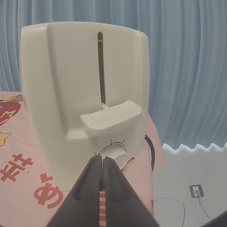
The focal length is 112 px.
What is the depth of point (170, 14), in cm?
59.0
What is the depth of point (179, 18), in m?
0.58
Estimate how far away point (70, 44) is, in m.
0.07
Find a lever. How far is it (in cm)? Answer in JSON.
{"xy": [112, 117], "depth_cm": 9.0}
